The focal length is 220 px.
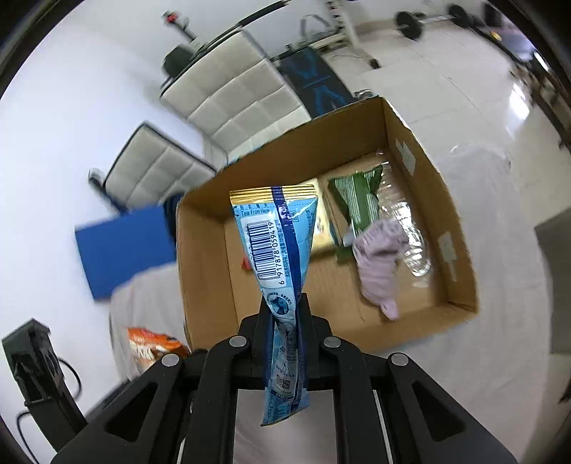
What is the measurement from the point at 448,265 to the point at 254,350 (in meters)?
0.219

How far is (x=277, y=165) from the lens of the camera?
26.8 centimetres

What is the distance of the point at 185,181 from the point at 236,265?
2.175 ft

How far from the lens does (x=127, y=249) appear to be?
2.252ft

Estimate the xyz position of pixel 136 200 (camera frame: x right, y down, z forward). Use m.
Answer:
(-0.649, -0.180, 0.795)

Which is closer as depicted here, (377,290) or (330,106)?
(377,290)

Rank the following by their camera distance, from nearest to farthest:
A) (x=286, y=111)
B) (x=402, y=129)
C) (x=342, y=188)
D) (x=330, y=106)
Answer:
1. (x=402, y=129)
2. (x=342, y=188)
3. (x=286, y=111)
4. (x=330, y=106)

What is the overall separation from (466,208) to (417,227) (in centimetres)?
8.5

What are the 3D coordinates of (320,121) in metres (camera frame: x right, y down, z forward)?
(0.039, -0.130, 0.211)

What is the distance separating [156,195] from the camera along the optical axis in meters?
0.834

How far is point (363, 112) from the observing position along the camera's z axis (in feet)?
0.668

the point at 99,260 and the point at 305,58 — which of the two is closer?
the point at 99,260

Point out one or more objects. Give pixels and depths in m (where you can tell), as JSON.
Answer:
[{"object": "lilac cloth", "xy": [378, 260]}, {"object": "blue snack packet", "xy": [276, 246], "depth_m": 0.075}, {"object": "box", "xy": [203, 264], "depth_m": 0.312}, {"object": "clear plastic bottle", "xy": [410, 235]}, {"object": "green packet", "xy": [357, 203]}]

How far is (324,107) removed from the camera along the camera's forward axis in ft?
3.403

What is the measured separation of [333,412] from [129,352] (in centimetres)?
60.2

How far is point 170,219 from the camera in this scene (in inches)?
32.74

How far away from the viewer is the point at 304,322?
0.086 m

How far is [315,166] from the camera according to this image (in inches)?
11.22
